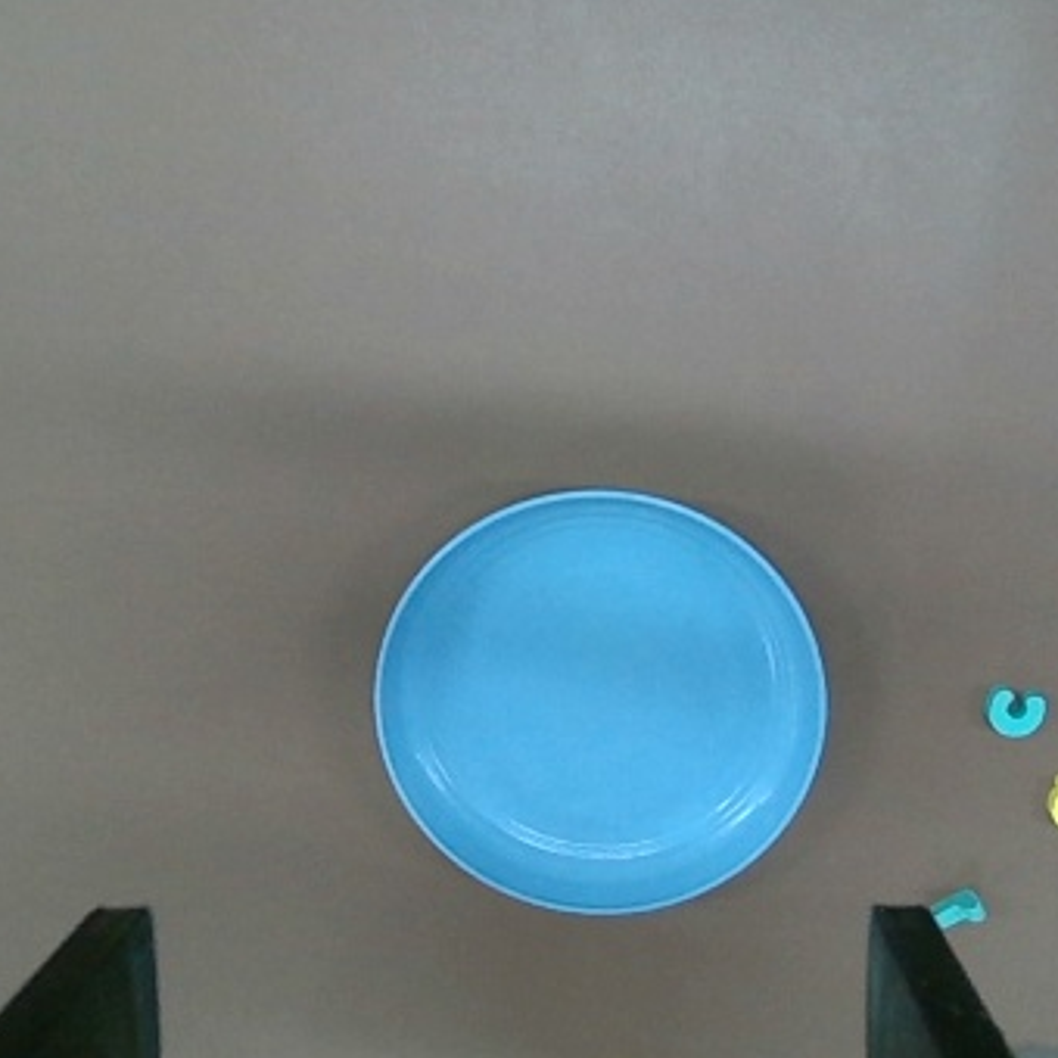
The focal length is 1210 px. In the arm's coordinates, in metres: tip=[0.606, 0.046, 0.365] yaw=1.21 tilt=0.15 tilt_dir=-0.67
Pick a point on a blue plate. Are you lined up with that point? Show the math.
Blue plate: pixel (602, 698)
Where the gripper would land: (606, 424)
Offset right in the image ≈ -0.003 m
Offset up in the image ≈ -0.125 m
Image right, in the arm's axes = (cos(yaw), sin(yaw)) = (cos(1.21), sin(1.21)) = (0.353, 0.936)
Image up, in the arm's axes = (-sin(yaw), cos(yaw)) = (-0.936, 0.353)
Move = offset right · image right + offset up · image up = -0.003 · (0.353, 0.936) + (-0.125) · (-0.936, 0.353) = (0.116, -0.047) m
Target = tip + move = (0.606, 0.046) + (0.116, -0.047) = (0.722, -0.001) m
Length of the move = √(0.116² + (-0.047)²) = 0.125 m
Lined up (within 0.02 m)? 0.125 ≥ 0.02, so no
